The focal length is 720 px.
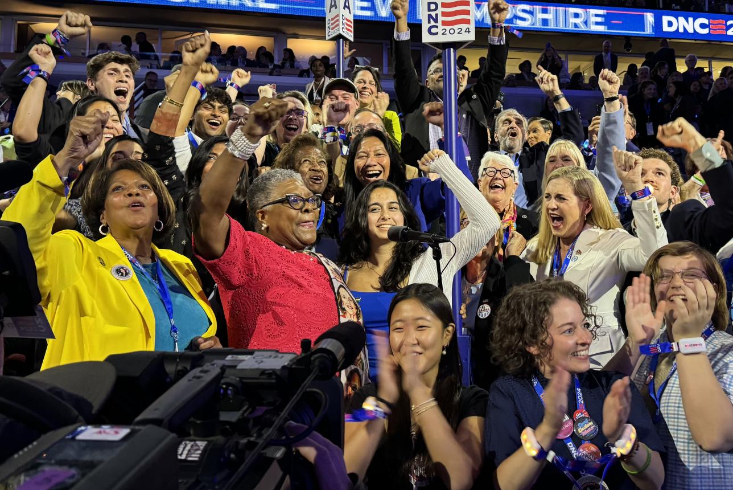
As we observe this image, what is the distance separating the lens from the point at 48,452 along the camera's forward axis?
78cm

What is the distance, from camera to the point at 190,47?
3152 millimetres

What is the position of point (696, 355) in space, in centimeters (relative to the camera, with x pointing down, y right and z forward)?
(33, 97, 212)

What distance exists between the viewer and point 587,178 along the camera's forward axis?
325cm

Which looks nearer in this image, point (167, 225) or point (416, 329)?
point (416, 329)

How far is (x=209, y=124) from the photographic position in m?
4.45

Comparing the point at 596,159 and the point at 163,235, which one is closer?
the point at 163,235

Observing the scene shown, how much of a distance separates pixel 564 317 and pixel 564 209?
108cm

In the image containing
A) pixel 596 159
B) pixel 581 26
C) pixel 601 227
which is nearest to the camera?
pixel 601 227

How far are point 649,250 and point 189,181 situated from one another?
2053 mm

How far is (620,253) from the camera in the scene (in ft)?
9.95

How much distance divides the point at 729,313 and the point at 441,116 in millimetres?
1910

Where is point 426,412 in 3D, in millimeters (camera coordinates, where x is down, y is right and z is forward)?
(465, 167, 2002)

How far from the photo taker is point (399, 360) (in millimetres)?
2123

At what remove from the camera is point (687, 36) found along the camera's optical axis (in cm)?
1716

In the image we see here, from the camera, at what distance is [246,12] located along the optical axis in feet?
56.4

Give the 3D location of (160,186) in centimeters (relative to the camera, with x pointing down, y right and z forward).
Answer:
(-21, -74, 260)

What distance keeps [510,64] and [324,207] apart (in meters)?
17.9

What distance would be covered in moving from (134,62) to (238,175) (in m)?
2.76

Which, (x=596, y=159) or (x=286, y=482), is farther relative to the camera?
(x=596, y=159)

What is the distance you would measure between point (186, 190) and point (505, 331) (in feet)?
5.71

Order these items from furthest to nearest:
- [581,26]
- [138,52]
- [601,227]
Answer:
[581,26], [138,52], [601,227]

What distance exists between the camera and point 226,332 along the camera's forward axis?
2.65 meters
